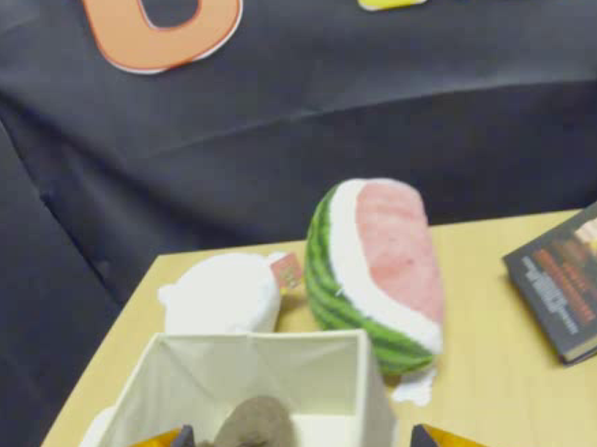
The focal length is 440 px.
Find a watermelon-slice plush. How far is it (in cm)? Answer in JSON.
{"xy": [371, 250], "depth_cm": 43.3}
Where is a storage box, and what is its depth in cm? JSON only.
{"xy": [310, 368], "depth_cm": 34.7}
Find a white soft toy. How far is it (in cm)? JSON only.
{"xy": [220, 300], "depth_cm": 49.0}
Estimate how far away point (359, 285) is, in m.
0.41
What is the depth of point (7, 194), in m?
0.75
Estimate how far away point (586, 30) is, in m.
0.52
